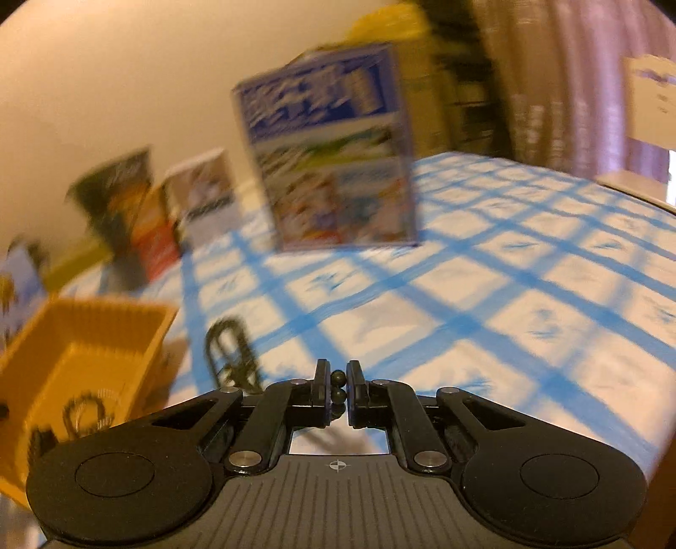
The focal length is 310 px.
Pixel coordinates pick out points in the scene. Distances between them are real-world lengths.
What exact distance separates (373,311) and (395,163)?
0.198 meters

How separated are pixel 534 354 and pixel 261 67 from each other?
1.352 meters

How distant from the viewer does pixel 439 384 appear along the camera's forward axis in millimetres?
233

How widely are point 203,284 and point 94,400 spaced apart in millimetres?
266

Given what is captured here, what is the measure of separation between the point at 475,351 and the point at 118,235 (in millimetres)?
623

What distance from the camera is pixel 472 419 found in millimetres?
69

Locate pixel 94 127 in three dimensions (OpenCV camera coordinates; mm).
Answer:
(-944, -638, 826)

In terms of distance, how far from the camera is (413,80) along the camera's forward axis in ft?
2.583

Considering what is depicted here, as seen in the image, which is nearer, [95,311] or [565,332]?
[565,332]

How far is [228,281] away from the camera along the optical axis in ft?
1.557

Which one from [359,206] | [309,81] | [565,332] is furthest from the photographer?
[359,206]

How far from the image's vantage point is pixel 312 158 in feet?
1.342

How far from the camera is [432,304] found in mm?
321

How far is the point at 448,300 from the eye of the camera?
0.320m

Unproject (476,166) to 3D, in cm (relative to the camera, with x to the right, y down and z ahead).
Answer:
(38.4, -34.6, 76.3)

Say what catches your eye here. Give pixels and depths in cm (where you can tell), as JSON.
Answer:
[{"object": "blue-checked tablecloth", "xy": [485, 304], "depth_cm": 30.0}, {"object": "strand", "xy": [230, 358]}, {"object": "dark green bead necklace", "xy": [338, 395]}, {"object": "tray", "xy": [84, 363], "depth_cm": 30.7}]

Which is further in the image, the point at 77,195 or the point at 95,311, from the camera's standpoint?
the point at 77,195

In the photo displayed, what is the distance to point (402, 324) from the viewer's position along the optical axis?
0.305 meters
